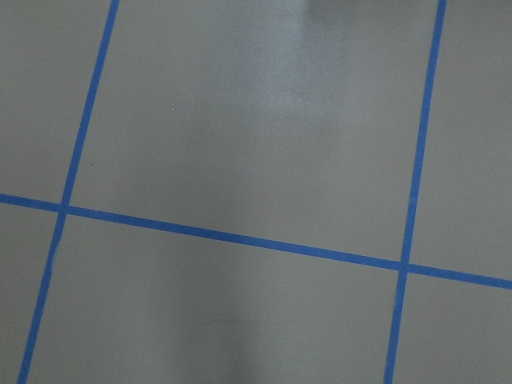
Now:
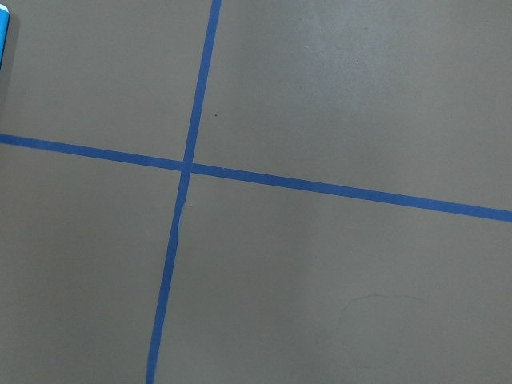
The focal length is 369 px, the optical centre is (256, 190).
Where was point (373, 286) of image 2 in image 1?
[218, 314]
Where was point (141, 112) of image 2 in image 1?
[25, 158]
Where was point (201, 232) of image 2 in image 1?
[72, 266]
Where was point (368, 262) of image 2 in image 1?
[215, 293]
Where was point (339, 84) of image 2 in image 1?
[199, 143]
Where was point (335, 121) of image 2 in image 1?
[194, 174]
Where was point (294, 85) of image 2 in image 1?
[161, 141]
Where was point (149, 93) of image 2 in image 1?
[33, 142]
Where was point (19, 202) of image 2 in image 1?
out of view
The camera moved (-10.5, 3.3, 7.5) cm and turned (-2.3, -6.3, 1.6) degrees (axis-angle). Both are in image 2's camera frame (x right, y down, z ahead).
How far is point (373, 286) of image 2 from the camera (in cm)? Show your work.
Same point in image 1: (218, 314)
Lens distortion: small
Corrected for the turn = (218, 314) rotated by (2.3, 6.3, -1.6) degrees = (262, 298)
Disparity in x = 262 - 373 = -111 px
Pixels from centre = 262 - 256 = 6 px
Depth = (focal length × move right - pixels from centre × move ahead) / disparity = (369 × (-10.5) - 6 × 7.5) / (-111) = (-3874.5 - 45) / (-111) = -3919.5 / (-111) = 35.3 cm
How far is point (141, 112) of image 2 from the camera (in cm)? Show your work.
Same point in image 1: (25, 158)
Lens distortion: small
Corrected for the turn = (25, 158) rotated by (2.3, 6.3, -1.6) degrees = (76, 151)
Disparity in x = 76 - 141 = -65 px
Pixels from centre = 76 - 256 = -180 px
Depth = (focal length × move right - pixels from centre × move ahead) / disparity = (369 × (-10.5) - (-180) × 7.5) / (-65) = (-3874.5 - (-1350)) / (-65) = -2524.5 / (-65) = 38.8 cm
